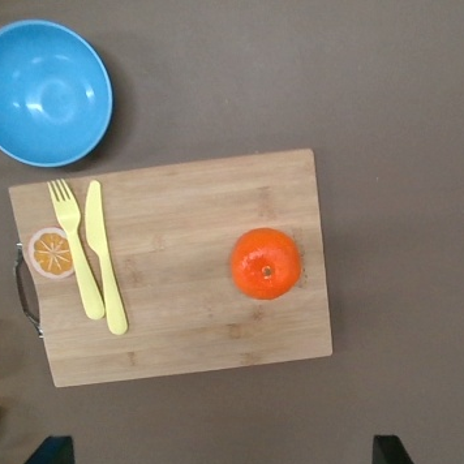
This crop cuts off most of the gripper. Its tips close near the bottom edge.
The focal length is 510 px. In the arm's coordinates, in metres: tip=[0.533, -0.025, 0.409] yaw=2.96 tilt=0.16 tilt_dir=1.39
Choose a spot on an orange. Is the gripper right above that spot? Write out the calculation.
Orange: at (266, 262)
Going straight down, the gripper lands at: (246, 223)
Offset right in the image ≈ 0.020 m
Offset up in the image ≈ -0.029 m
Image right, in the arm's axes = (cos(yaw), sin(yaw)) = (cos(2.96), sin(2.96)) = (-0.984, 0.181)
Image up, in the arm's axes = (-sin(yaw), cos(yaw)) = (-0.181, -0.984)
Move = offset right × image right + offset up × image up = 0.020 × (-0.984, 0.181) + (-0.029) × (-0.181, -0.984) = (-0.014, 0.032) m
Target = tip + move = (0.533, -0.025) + (-0.014, 0.032) = (0.519, 0.007) m
Distance to move = √((-0.014)² + 0.032²) = 0.035 m
Lined up (within 0.02 m)? 0.035 ≥ 0.02, so no
